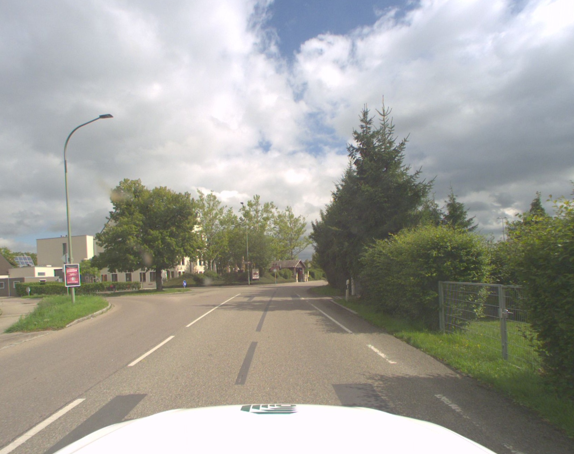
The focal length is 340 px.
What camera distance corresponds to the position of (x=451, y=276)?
28.6 ft

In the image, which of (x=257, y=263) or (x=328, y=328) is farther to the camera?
(x=257, y=263)

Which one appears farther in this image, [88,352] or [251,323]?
[251,323]

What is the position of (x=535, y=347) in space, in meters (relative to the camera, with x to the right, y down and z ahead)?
(3.31, 1.60, 4.60)

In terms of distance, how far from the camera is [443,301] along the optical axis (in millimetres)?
8678

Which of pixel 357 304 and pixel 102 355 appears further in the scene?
pixel 357 304

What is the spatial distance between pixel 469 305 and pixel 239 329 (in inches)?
234

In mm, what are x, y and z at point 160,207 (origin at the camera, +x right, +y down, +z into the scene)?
(-11818, -1721, 31264)

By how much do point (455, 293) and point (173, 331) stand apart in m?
7.40

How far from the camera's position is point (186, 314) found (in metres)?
12.5

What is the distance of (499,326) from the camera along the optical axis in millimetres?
6263

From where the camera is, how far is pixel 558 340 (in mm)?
4214

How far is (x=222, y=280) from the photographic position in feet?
150

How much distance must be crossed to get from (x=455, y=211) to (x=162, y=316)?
1228 inches

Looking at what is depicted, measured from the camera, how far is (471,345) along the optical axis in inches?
275

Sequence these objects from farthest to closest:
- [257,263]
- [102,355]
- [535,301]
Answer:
[257,263]
[102,355]
[535,301]

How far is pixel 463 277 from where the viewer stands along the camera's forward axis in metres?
8.72

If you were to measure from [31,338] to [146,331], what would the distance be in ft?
9.42

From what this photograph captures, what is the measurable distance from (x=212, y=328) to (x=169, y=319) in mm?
2827

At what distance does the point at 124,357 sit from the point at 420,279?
7223mm

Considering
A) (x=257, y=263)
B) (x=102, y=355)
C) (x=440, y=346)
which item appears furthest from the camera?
(x=257, y=263)

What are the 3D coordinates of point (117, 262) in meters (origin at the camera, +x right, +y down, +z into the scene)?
(-16.58, 3.34, 31.78)

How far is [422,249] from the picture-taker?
8880 mm
